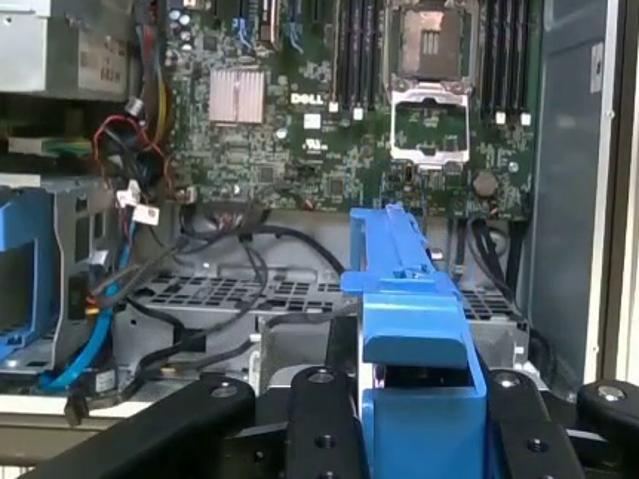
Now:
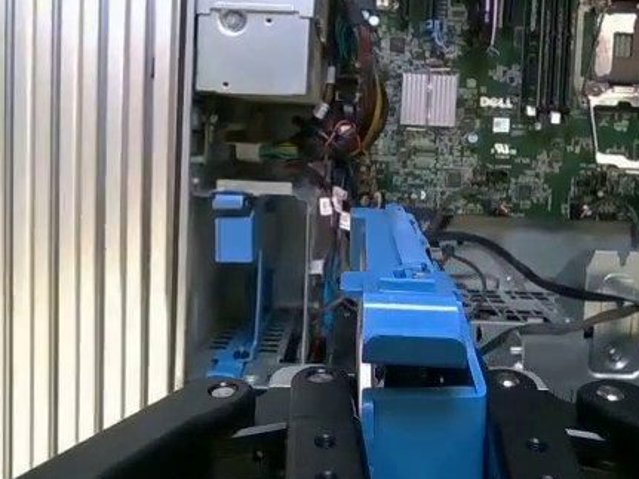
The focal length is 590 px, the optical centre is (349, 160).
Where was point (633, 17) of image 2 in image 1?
[440, 14]
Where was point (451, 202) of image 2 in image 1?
[264, 196]
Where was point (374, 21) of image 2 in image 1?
[185, 20]
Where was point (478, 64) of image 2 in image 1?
[288, 61]
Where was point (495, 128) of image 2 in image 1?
[306, 124]
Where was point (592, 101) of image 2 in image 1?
[396, 97]
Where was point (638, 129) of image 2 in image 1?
[448, 125]
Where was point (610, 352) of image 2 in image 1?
hidden
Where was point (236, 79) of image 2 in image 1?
out of view
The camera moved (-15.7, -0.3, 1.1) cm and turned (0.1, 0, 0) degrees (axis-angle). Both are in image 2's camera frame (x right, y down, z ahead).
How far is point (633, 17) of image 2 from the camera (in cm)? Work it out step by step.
In image 1: (440, 14)
Lens distortion: small
Without the rotation = (440, 14) rotated by (-0.1, 0, 0) degrees = (440, 15)
Shift in x = 440 - 633 = -193 px
Pixels from centre = 440 - 349 = 91 px
Depth = (focal length × move right - pixels from centre × move ahead) / shift = (590 × (-15.7) - 91 × 1.1) / (-193) = (-9263 - 100.1) / (-193) = -9363.1 / (-193) = 48.5 cm
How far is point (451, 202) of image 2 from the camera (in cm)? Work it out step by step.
In image 1: (264, 196)
Lens distortion: small
Without the rotation = (264, 196) rotated by (-0.1, 0, 0) degrees = (264, 197)
Shift in x = 264 - 451 = -187 px
Pixels from centre = 264 - 349 = -85 px
Depth = (focal length × move right - pixels from centre × move ahead) / shift = (590 × (-15.7) - (-85) × 1.1) / (-187) = (-9263 - (-93.5)) / (-187) = -9169.5 / (-187) = 49.0 cm
